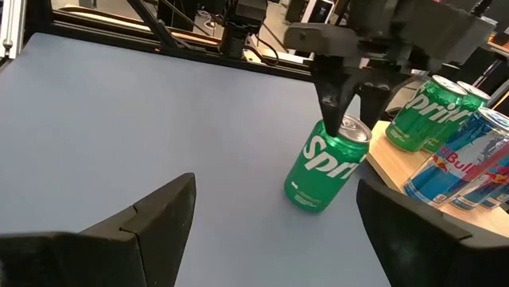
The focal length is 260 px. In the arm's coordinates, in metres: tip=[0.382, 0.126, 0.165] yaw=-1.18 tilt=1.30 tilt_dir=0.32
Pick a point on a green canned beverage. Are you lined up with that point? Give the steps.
Green canned beverage: at (475, 99)
Where the gripper would land, going straight down: below the picture
Gap right in the picture ≈ 0.336 m
Gap up in the picture ≈ 0.281 m
Picture right, in the arm's axes = (cos(yaw), sin(yaw)) = (cos(-1.18), sin(-1.18)) = (0.381, -0.925)
Picture up, in the arm's axes = (-sin(yaw), cos(yaw)) = (0.925, 0.381)
Move = gap right × picture right + gap up × picture up = 0.336 × (0.381, -0.925) + 0.281 × (0.925, 0.381) = (0.388, -0.204) m
New position = tip + move = (0.382, 0.126) + (0.388, -0.204) = (0.770, -0.078) m
Distance to move = √(0.388² + (-0.204)²) = 0.438 m
Lined up (within 0.02 m)? 0.438 ≥ 0.02, so no
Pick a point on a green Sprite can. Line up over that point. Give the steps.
Green Sprite can: at (332, 155)
Where the gripper would land, going straight down: below the picture
Gap right in the picture ≈ 0.086 m
Gap up in the picture ≈ 0.133 m
Picture right, in the arm's axes = (cos(yaw), sin(yaw)) = (cos(-1.18), sin(-1.18)) = (0.381, -0.925)
Picture up, in the arm's axes = (-sin(yaw), cos(yaw)) = (0.925, 0.381)
Move = gap right × picture right + gap up × picture up = 0.086 × (0.381, -0.925) + 0.133 × (0.925, 0.381) = (0.156, -0.029) m
New position = tip + move = (0.382, 0.126) + (0.156, -0.029) = (0.538, 0.097) m
Distance to move = √(0.156² + (-0.029)²) = 0.159 m
Lined up to begin with (within 0.02 m)? 0.159 ≥ 0.02, so no
